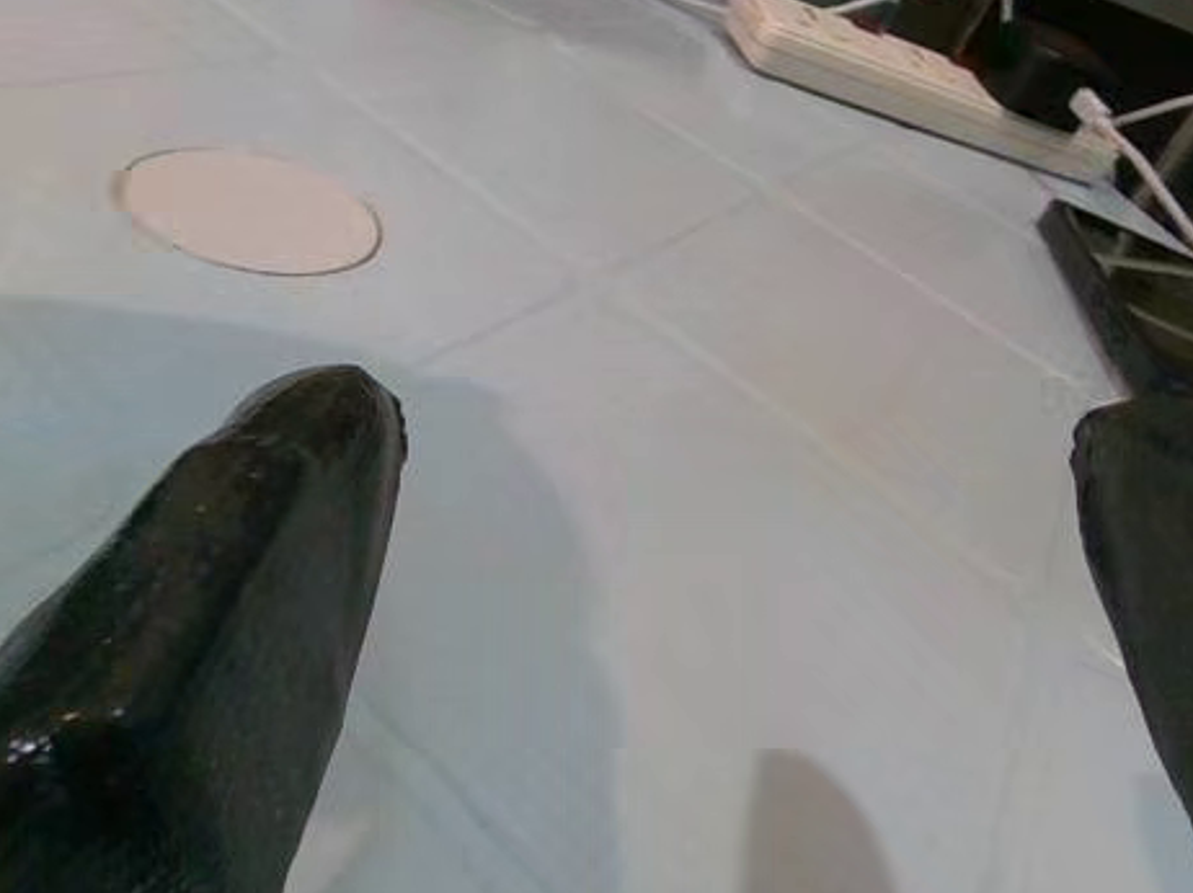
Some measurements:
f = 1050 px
How long is the power strip at its longest point (inches)? Digits only. 7.8
How far does the round white disc lie from the point of view of this shot (inches)? Digits only. 8.1
What is the depth value of the power strip (inches)? Digits only. 19.8
